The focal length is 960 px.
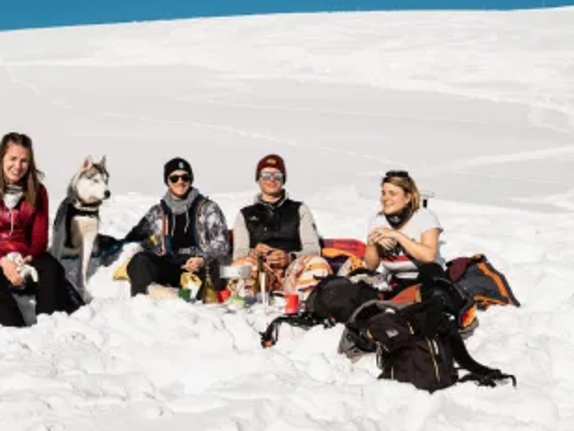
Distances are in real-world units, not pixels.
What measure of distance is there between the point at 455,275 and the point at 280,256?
1.36 meters

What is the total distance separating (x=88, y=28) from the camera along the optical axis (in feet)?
123

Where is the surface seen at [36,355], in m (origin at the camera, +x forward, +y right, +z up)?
(5.93, -1.53, -0.85)

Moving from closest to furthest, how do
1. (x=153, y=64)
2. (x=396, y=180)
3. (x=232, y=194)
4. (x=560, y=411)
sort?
1. (x=560, y=411)
2. (x=396, y=180)
3. (x=232, y=194)
4. (x=153, y=64)

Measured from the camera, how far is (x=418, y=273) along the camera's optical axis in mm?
6874

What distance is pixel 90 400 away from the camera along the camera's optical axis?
5161 mm

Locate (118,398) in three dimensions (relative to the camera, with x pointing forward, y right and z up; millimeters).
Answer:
(5253, -910, -983)

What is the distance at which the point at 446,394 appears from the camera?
5352 mm

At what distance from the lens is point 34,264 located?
7.13 metres

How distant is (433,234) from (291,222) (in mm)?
1495

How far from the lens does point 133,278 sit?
24.5 ft

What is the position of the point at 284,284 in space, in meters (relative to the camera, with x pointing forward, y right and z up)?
(7.44, -0.02, -0.53)

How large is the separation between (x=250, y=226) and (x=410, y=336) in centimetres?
264

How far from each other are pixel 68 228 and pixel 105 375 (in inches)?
114

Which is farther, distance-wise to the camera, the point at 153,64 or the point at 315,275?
the point at 153,64

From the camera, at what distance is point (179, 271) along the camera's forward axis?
302 inches

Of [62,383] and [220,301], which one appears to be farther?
[220,301]

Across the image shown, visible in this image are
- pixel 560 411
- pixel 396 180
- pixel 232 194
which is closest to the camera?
pixel 560 411

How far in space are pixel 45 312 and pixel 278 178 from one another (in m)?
2.12

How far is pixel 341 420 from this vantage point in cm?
492

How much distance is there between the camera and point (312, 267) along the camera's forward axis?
732cm

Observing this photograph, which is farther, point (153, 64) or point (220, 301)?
point (153, 64)

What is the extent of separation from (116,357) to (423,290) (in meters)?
2.00
